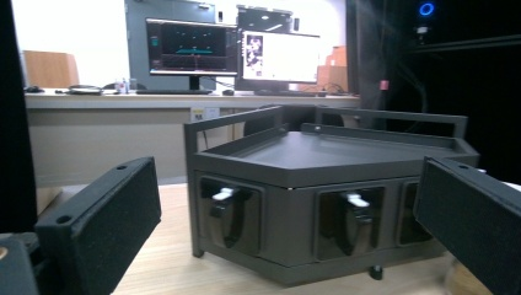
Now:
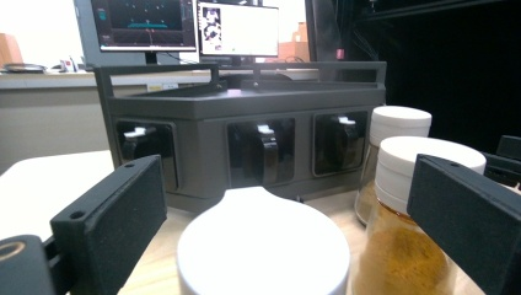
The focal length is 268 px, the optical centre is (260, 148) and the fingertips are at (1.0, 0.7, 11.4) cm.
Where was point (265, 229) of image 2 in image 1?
out of view
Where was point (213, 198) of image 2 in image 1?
[295, 267]
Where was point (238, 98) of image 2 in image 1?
[332, 167]
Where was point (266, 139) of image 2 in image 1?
[360, 213]
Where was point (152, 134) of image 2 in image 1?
[237, 194]
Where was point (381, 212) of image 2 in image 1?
out of view
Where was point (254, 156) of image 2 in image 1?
[340, 225]
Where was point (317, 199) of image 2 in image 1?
[395, 267]
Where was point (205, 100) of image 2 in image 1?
[299, 168]
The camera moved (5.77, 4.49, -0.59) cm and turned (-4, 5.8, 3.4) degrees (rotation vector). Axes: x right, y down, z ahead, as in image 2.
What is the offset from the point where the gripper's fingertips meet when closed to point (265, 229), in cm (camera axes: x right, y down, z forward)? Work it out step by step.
Same point in image 1: out of view, so can't triangulate
Depth: about 8.6 cm
Right of the camera = (x - centre x) * depth / focal length = (265 - 260) * 8.6 / 268 = 0.2 cm
Down from the camera = (y - centre y) * depth / focal length = (229 - 148) * 8.6 / 268 = 2.6 cm
From the fingertips = (right, down, depth) - fingertips = (0.2, 2.6, 8.6) - (1.0, 0.7, 11.4) = (-0.8, 1.9, -2.8) cm
Between the fingers? maybe
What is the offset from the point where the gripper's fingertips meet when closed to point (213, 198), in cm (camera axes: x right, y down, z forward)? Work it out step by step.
Same point in image 1: (295, 267)
Lens distortion: small
With the camera's turn undone = (295, 267) rotated by (4, -5.8, -3.4) degrees = (273, 243)
Disparity in x = 273 - 213 = 60 px
Pixels from centre = 273 - 260 = 13 px
Depth = (focal length * move right - pixels from centre * move ahead) / disparity = (268 * 5.77 - 13 * (-0.59)) / 60 = (1546.36 - (-7.67)) / 60 = 1554.03 / 60 = 25.9 cm
Right of the camera = (x - centre x) * depth / focal length = (213 - 260) * 25.9 / 268 = -4.5 cm
Down from the camera = (y - centre y) * depth / focal length = (198 - 148) * 25.9 / 268 = 4.8 cm
From the fingertips = (right, down, depth) - fingertips = (-4.5, 4.8, 25.9) - (1.0, 0.7, 11.4) = (-5.5, 4.1, 14.5) cm
Between the fingers? no
